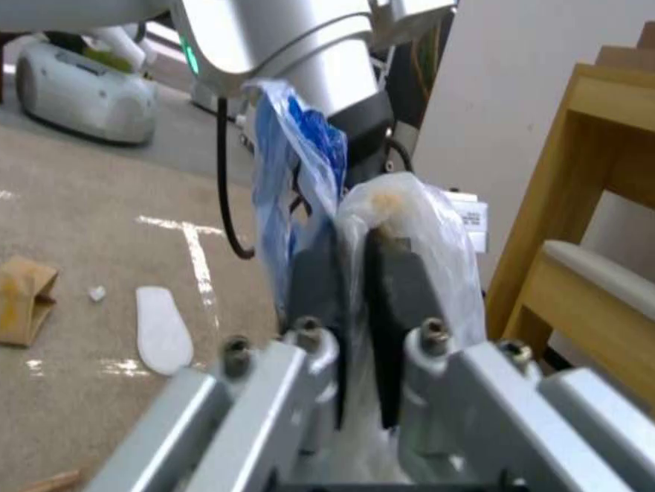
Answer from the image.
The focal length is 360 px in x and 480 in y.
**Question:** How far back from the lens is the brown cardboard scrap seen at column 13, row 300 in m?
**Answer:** Along the camera's viewing axis, the brown cardboard scrap seen at column 13, row 300 is 0.639 metres out.

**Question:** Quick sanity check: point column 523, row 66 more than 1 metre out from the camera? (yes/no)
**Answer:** yes

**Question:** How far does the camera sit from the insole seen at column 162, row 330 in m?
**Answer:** From the viewpoint of this photo, the insole seen at column 162, row 330 is 0.803 metres away.

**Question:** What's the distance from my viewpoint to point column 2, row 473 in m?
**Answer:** The depth of point column 2, row 473 is 0.500 metres.

